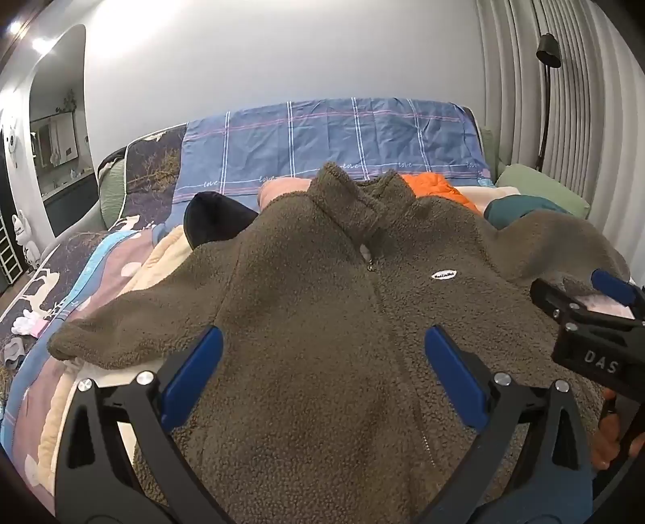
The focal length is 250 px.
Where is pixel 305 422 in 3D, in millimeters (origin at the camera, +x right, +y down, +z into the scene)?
(-16, 146, 184)

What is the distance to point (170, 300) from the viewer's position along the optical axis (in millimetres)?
310

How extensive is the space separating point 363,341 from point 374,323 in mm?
31

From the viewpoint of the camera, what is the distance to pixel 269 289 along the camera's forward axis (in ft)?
1.046

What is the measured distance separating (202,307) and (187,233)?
0.550ft

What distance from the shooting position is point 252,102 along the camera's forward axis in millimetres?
1059

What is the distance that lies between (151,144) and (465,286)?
1.438m

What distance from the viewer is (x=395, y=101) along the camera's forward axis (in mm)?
1011

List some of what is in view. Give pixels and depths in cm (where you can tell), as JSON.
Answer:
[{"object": "brown fleece jacket", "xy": [306, 331], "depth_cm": 28.3}, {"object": "plaid blue sheet", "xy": [331, 141], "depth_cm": 101.0}, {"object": "bed", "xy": [61, 282]}]

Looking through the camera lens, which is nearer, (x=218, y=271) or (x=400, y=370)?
(x=400, y=370)

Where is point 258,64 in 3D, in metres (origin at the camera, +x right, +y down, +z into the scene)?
(-0.338, -0.998, 0.968)

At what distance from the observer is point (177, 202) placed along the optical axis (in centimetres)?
91.9

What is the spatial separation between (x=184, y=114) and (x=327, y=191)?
1.212 metres

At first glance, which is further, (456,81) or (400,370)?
(456,81)

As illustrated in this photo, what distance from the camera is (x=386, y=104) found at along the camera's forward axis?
1.011m

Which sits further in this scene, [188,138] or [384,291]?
[188,138]

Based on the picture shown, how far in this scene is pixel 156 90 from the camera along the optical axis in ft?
3.065

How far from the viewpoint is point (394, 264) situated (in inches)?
14.51
